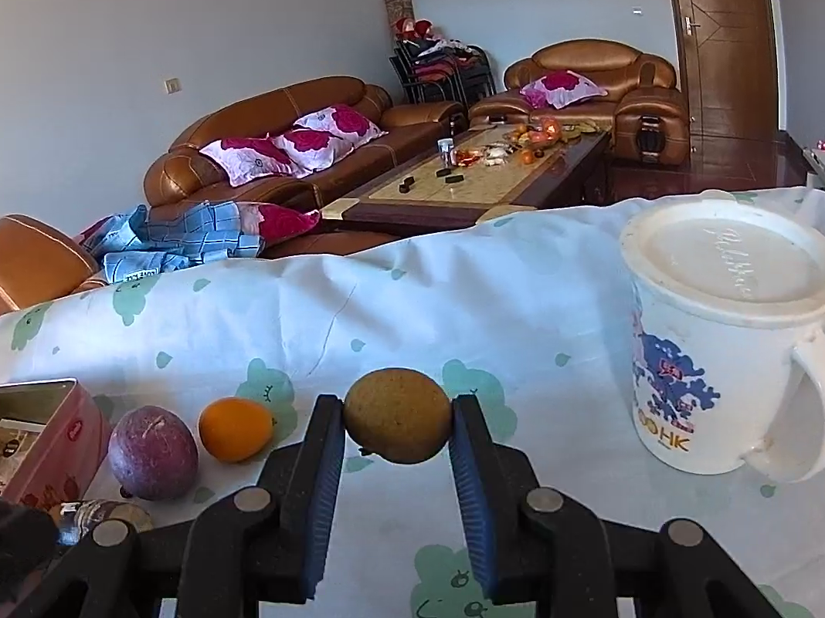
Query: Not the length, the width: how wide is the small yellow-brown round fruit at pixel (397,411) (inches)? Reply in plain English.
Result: Roughly 1.0 inches.
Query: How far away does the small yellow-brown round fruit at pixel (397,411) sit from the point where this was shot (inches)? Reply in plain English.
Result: 4.3 inches from the camera.
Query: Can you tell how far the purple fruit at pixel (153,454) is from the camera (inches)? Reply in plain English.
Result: 7.9 inches from the camera.
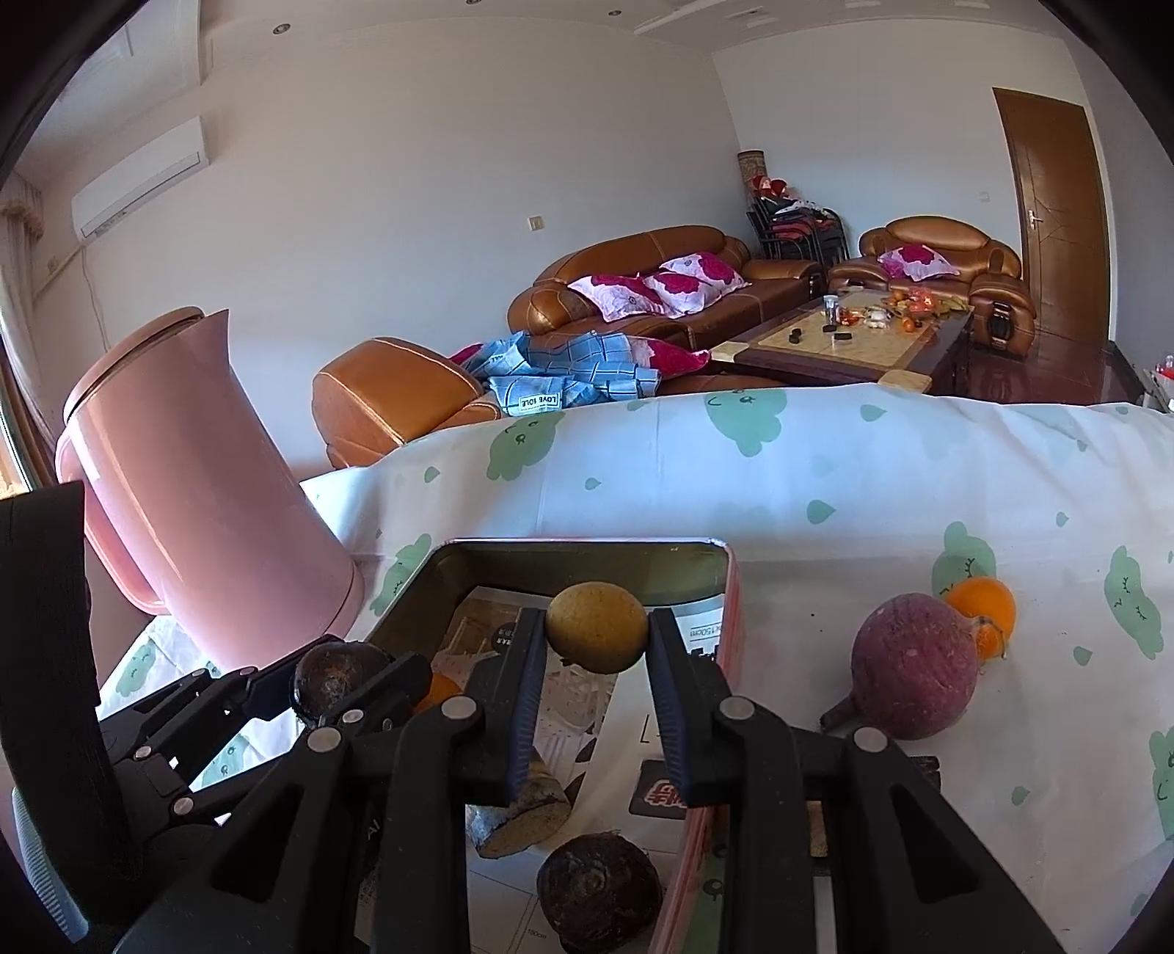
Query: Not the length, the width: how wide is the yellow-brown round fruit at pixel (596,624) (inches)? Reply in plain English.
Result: Roughly 1.1 inches.
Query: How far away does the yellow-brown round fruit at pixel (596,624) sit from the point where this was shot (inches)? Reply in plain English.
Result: 4.3 inches from the camera.
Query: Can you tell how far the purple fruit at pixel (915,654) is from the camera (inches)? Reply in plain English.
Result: 4.2 inches from the camera.
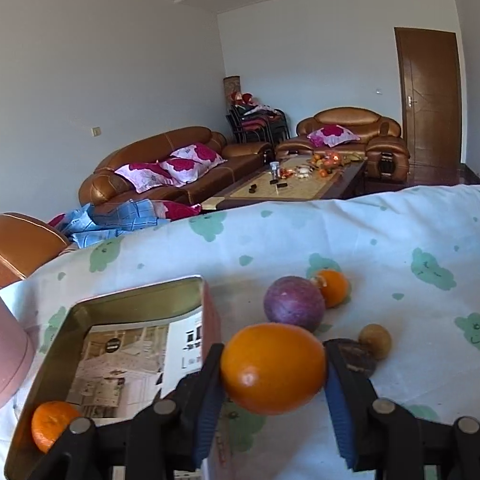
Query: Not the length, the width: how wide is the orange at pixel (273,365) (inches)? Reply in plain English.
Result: Roughly 1.5 inches.
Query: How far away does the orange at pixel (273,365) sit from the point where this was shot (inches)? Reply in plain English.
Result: 3.7 inches from the camera.
